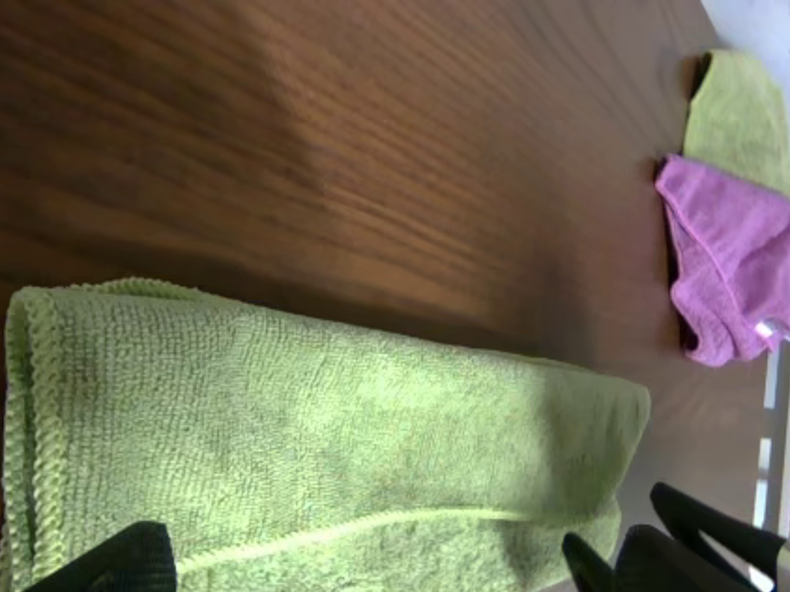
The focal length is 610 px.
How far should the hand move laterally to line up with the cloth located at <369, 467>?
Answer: 0.5 cm to the left
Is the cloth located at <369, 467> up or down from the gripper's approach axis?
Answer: down
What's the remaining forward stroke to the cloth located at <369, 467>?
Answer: 8.7 cm
